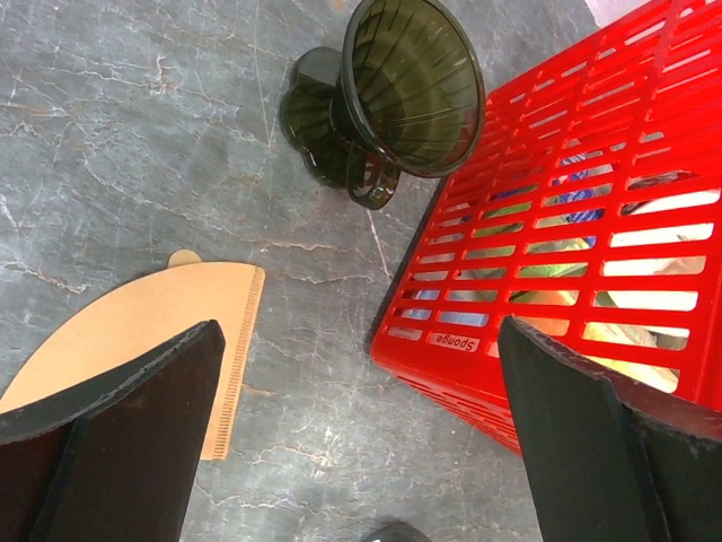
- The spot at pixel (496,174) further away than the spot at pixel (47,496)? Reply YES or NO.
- YES
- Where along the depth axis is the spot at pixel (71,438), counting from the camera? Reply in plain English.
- Measured from the camera, the spot at pixel (71,438) is 7.3 cm away.
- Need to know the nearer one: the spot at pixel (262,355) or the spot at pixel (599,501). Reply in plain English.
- From the camera's viewpoint, the closer of the spot at pixel (262,355) and the spot at pixel (599,501) is the spot at pixel (599,501).
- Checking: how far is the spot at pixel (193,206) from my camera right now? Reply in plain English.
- The camera's distance to the spot at pixel (193,206) comes out to 27.8 cm.
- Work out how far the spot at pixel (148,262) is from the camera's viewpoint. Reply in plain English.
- The camera sees the spot at pixel (148,262) at a depth of 26.3 cm.
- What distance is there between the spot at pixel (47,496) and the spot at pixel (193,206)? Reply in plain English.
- Measured point to point, the spot at pixel (47,496) and the spot at pixel (193,206) are 22.7 cm apart.
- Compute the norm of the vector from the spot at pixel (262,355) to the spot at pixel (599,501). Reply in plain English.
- The spot at pixel (599,501) lies at a distance from the spot at pixel (262,355) of about 23.7 cm.
